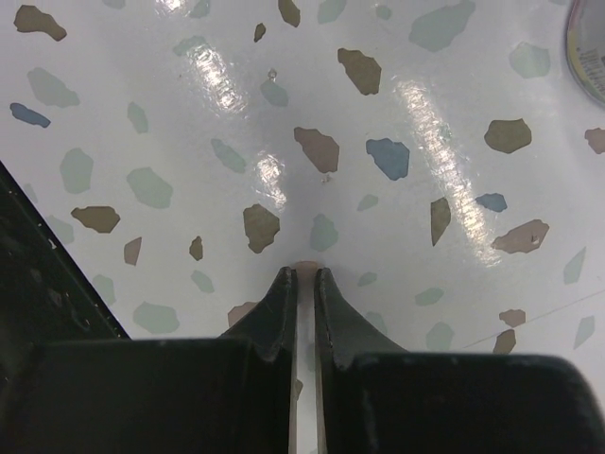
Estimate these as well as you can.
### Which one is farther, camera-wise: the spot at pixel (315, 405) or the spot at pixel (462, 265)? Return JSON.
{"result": "spot at pixel (315, 405)"}

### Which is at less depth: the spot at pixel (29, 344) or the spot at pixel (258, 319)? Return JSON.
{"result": "spot at pixel (258, 319)"}

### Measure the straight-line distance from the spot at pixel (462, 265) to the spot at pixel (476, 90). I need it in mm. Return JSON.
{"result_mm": 65}

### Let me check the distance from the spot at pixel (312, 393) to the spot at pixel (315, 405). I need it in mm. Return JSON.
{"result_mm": 6}

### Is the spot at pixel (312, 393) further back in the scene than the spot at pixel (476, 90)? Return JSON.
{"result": true}

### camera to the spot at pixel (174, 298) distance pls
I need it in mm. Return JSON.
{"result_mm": 161}

